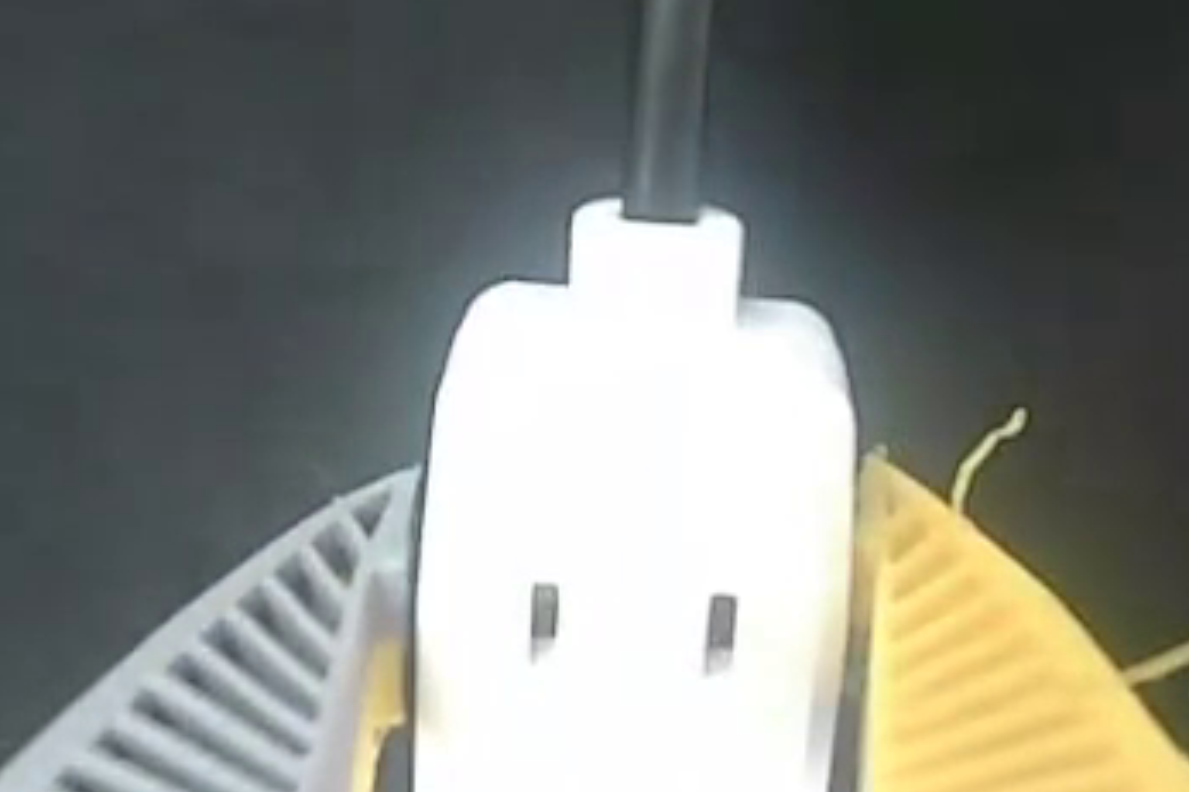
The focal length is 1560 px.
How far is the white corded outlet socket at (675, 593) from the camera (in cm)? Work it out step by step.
True span ≈ 3.2 cm
Opposite edges: (420, 577), (844, 604)
Apparent span = √((844 - 420)² + (604 - 577)²) = 425 px
Depth = focal length · true span / apparent span = 1560 · 3.2 / 425 = 11.7 cm
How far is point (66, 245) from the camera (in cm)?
17.3
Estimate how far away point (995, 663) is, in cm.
10.4
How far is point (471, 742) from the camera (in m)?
0.120
